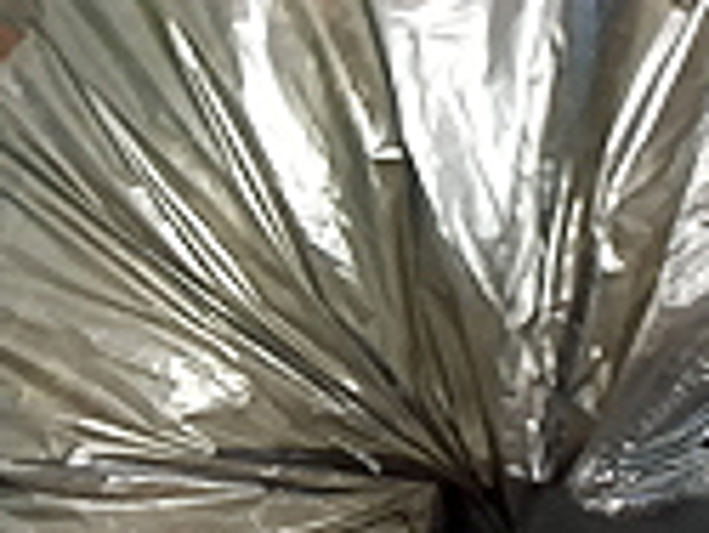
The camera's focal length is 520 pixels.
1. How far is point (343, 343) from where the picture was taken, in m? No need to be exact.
0.13
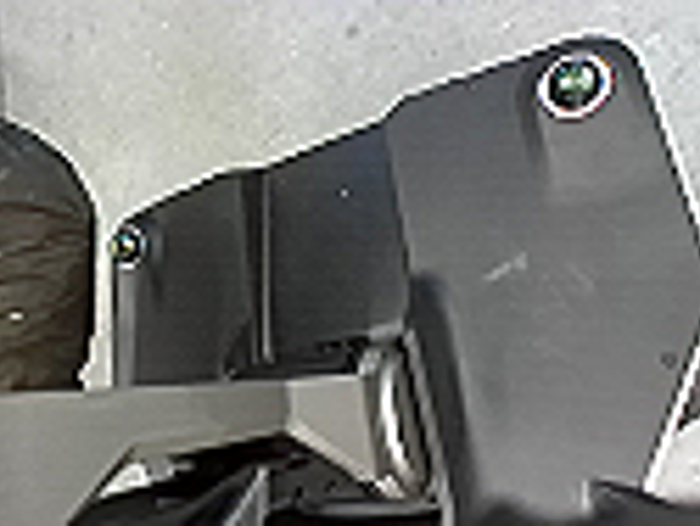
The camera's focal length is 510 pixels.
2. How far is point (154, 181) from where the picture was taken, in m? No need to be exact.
0.99
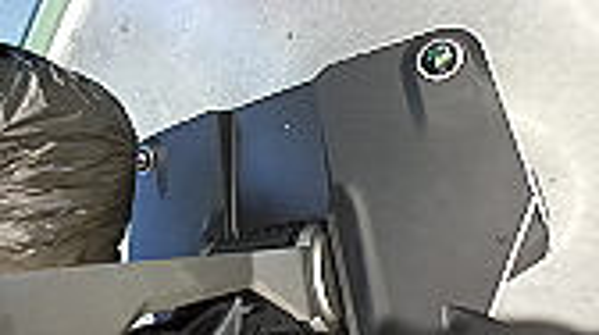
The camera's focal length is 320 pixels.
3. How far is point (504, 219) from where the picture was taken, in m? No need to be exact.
0.40
